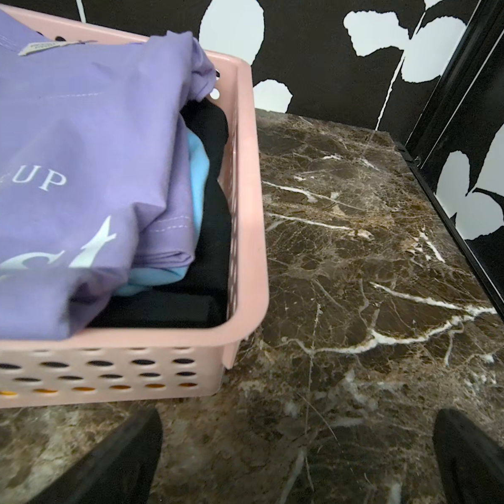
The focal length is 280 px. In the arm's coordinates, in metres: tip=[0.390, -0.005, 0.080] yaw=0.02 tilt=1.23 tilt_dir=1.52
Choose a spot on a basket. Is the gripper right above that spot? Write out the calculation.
Basket: pixel (105, 364)
Going straight down, the gripper lands at: (269, 461)
Gap right in the picture ≈ -0.072 m
Gap up in the picture ≈ 0.018 m
Picture right, in the arm's axes = (cos(yaw), sin(yaw)) = (cos(0.02), sin(0.02)) = (1.000, 0.020)
Picture up, in the arm's axes = (-sin(yaw), cos(yaw)) = (-0.020, 1.000)
Move = gap right × picture right + gap up × picture up = -0.072 × (1.000, 0.020) + 0.018 × (-0.020, 1.000) = (-0.072, 0.017) m
Goal = tip + move = (0.390, -0.005) + (-0.072, 0.017) = (0.318, 0.012) m
Length of the move = √((-0.072)² + 0.017²) = 0.074 m
Lined up (within 0.02 m)? 0.074 ≥ 0.02, so no
